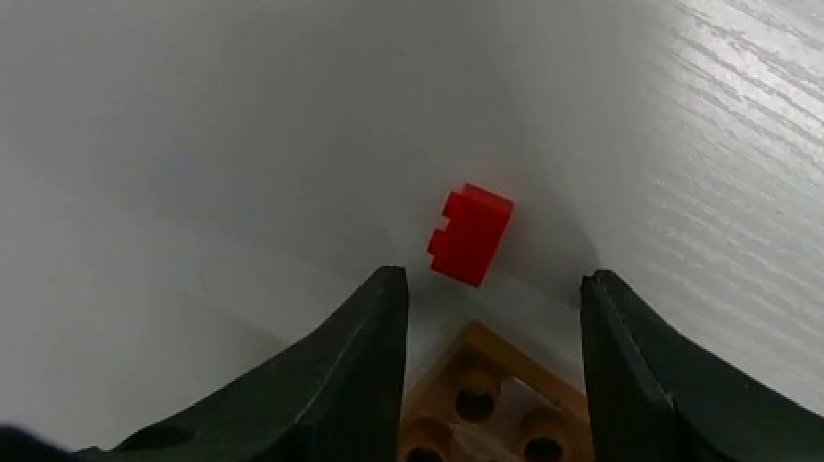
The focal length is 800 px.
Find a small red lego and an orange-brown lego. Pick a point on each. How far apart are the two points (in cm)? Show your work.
Small red lego: pixel (463, 247), depth ≈ 14.5 cm
Orange-brown lego: pixel (495, 436), depth ≈ 15.2 cm
Difference in the image plane ≈ 3.8 cm
Depth difference = 15.2 - 14.5 = 0.7 cm
Straight-line distance = √(difference in the image plane² + depth difference²) = √(3.8² + 0.7²) = 3.9 cm
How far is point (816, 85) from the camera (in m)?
0.138
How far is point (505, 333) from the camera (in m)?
0.155
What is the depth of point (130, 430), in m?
0.166
